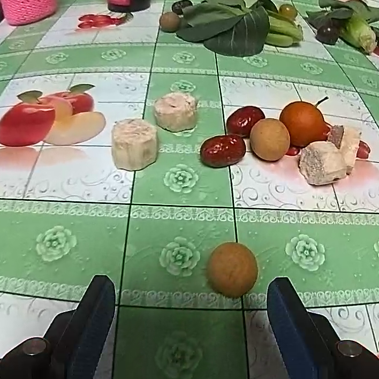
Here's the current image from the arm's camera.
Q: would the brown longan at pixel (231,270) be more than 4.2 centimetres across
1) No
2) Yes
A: 1
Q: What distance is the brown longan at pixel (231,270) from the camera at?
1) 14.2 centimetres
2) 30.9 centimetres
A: 1
